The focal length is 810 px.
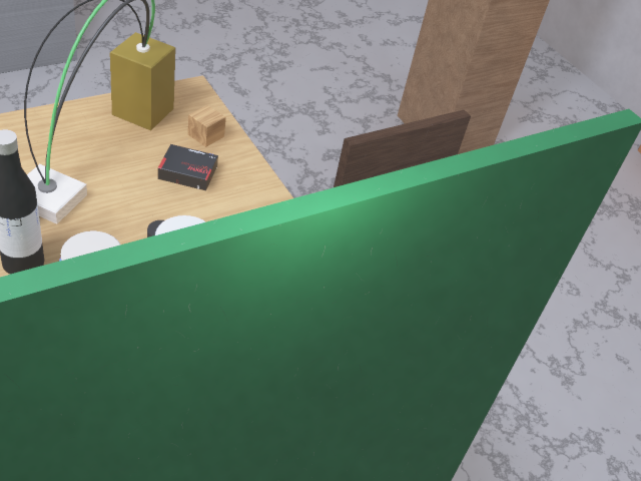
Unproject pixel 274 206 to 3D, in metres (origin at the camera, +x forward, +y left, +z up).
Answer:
(0.578, 0.032, 0.024)

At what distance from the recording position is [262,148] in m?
2.936

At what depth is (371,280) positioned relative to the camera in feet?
2.232

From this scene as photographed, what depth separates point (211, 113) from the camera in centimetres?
141.5

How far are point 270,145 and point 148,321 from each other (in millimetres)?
2422

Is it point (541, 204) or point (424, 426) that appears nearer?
point (541, 204)

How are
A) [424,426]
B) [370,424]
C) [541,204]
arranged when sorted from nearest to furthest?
1. [541,204]
2. [370,424]
3. [424,426]

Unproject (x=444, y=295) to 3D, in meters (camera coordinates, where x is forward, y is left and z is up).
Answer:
(0.765, -0.115, -0.051)

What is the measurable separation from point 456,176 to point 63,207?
30.62 inches

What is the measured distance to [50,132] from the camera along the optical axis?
1.203 metres

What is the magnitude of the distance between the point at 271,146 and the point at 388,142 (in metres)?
0.590

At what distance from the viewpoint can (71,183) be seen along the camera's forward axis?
4.150ft

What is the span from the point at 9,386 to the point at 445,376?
0.503 meters

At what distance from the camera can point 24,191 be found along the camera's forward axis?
3.478 feet

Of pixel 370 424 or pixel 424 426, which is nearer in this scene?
pixel 370 424

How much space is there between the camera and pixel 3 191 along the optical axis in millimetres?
1047

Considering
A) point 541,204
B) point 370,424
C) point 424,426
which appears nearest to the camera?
point 541,204

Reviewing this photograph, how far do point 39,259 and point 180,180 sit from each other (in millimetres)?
280

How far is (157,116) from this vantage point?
1430 millimetres

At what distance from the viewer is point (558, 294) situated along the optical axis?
2.642 m

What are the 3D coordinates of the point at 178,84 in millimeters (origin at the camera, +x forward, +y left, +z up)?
(1539, 270, 297)

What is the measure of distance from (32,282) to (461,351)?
0.510 meters
